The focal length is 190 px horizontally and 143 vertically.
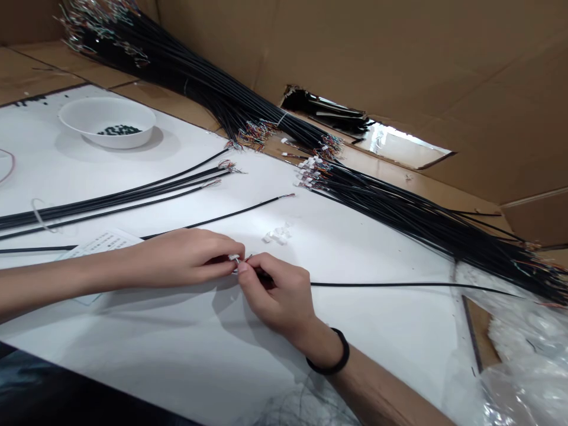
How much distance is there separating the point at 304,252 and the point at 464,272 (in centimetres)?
29.0

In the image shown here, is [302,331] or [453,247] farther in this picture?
[453,247]

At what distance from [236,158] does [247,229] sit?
7.20 inches

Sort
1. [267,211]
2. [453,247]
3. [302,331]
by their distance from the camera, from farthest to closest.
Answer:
[453,247] → [267,211] → [302,331]

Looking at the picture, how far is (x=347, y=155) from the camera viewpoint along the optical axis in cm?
48.1

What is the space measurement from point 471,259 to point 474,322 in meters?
0.128

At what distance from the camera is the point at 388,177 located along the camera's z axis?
0.477 meters

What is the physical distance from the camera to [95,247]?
0.171 meters

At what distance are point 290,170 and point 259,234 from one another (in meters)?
0.190

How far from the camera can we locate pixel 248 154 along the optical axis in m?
0.352

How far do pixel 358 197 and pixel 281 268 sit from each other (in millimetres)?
260

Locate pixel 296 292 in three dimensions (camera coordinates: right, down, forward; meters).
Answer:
(0.009, 0.095, 0.172)

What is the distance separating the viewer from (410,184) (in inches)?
19.17

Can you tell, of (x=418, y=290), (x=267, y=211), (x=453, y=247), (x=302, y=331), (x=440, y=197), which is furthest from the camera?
(x=440, y=197)

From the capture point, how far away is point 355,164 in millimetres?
470

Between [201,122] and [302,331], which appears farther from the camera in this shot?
[201,122]

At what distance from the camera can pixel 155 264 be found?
0.143 metres

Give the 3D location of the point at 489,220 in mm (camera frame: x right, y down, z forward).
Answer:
(446, 21, 499)

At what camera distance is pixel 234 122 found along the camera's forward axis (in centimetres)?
35.0

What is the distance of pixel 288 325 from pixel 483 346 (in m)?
0.311

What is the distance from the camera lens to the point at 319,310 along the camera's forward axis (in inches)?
9.98

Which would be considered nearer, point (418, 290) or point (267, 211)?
point (267, 211)

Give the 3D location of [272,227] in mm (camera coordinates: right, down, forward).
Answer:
(-19, 29, 283)
